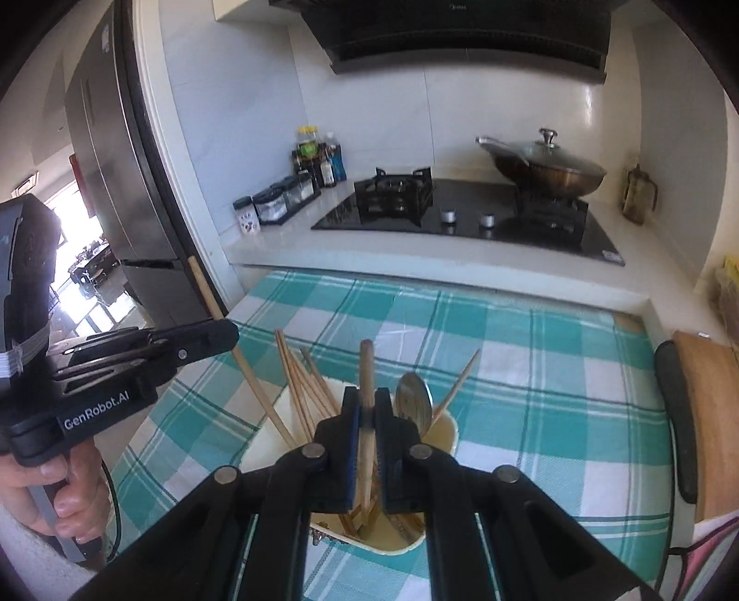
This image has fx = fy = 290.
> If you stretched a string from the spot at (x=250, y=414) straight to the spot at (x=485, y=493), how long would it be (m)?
approximately 0.394 m
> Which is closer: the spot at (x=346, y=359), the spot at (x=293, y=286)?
the spot at (x=346, y=359)
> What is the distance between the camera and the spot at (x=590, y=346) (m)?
approximately 0.362 m
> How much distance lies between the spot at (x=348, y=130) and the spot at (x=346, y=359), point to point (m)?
approximately 0.902 m
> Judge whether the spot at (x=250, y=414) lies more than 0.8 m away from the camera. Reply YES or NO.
NO
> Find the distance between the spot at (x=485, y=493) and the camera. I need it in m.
approximately 0.064 m
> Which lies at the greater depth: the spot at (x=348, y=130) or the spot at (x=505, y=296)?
the spot at (x=348, y=130)
